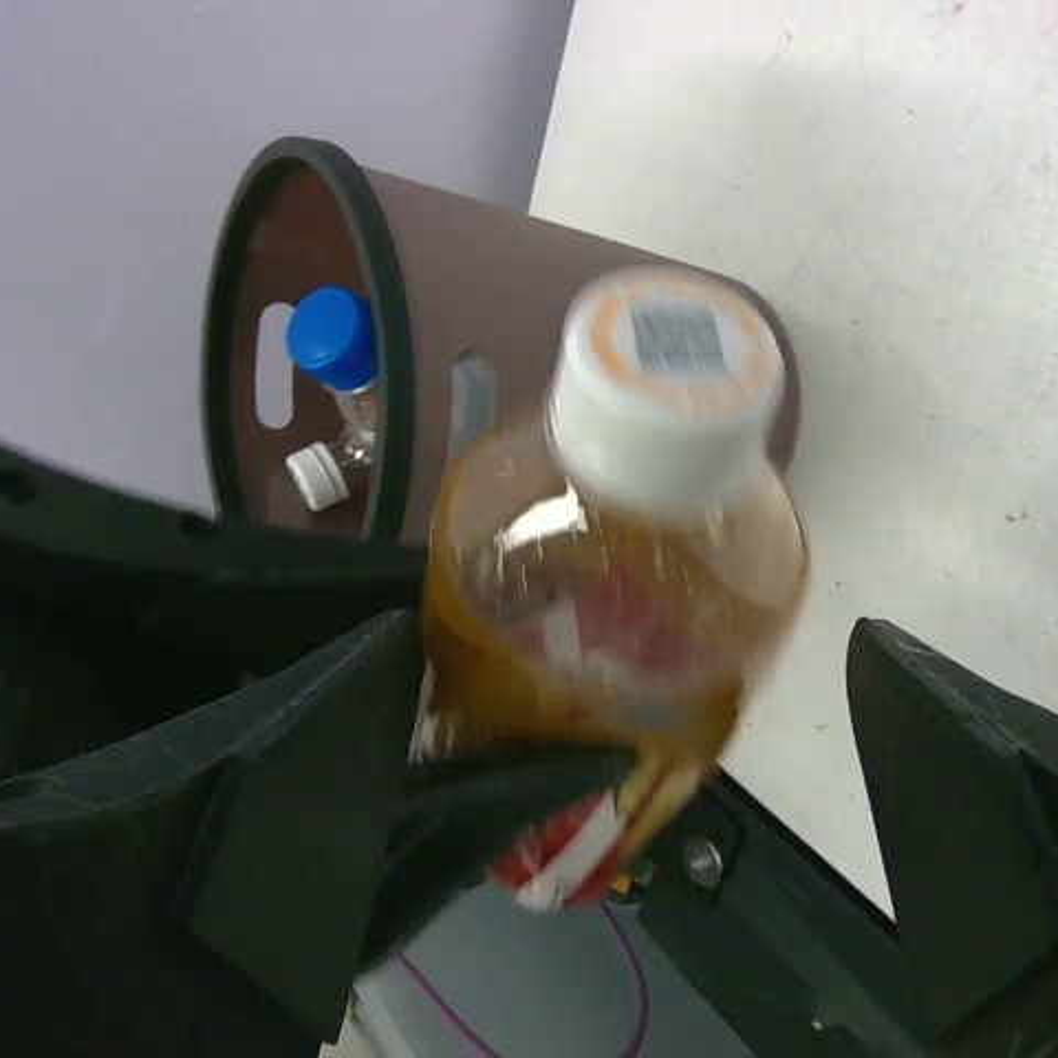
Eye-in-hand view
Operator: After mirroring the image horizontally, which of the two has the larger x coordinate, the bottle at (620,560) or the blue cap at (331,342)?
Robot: the blue cap
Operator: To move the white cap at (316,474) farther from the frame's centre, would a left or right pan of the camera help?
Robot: right
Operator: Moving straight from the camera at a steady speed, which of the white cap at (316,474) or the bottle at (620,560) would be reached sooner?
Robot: the bottle
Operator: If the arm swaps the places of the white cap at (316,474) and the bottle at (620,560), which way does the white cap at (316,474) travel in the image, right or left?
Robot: right
